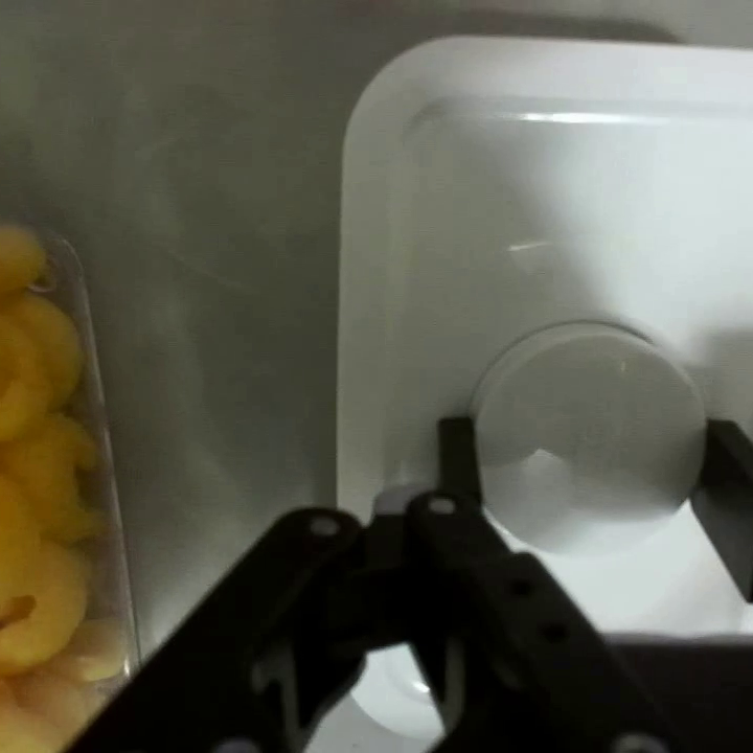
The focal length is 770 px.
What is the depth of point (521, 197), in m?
0.160
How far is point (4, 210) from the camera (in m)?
0.210
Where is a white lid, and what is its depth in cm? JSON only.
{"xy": [599, 230], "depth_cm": 16.3}
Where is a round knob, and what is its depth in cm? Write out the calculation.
Pixel: (590, 430)
Edge pixels: (574, 324), (607, 548)
Span in pixels = sqrt((607 - 574)^2 + (548 - 324)^2) = 226 px
Actual span ≈ 5.1 cm
Depth = focal length * actual span / span in pixels = 770 * 5.1 / 226 = 17.4 cm
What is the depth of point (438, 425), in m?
0.159
